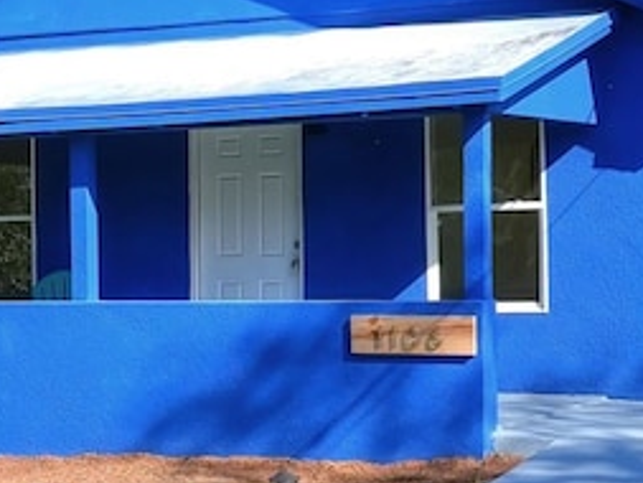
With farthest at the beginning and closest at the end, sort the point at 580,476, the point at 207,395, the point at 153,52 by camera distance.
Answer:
the point at 153,52
the point at 207,395
the point at 580,476

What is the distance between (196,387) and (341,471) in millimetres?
1341

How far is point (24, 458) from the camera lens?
39.0ft

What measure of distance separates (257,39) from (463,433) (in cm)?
447

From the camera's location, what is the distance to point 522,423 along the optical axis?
37.6ft

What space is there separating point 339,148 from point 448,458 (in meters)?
3.44

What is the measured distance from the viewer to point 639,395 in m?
12.4

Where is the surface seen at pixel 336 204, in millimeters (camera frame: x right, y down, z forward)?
(121, -292, 13262)

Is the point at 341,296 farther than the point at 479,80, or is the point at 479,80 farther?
the point at 341,296

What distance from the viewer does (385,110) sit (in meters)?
10.9

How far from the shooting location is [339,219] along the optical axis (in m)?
13.2

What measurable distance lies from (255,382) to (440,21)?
3454mm

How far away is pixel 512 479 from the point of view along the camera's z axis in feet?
31.8

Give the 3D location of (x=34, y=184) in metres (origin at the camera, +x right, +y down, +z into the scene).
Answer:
(-2.51, -0.50, 14.69)

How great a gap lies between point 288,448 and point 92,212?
230 centimetres

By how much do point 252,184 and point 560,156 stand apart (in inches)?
103

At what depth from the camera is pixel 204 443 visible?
11.4 m

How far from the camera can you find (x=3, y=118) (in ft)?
39.8

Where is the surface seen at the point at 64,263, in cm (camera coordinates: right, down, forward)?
(-221, 19, 1452)

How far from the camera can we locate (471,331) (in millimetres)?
10522

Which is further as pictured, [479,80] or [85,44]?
[85,44]

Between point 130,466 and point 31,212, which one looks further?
point 31,212

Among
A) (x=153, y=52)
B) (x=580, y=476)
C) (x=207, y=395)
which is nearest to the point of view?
(x=580, y=476)
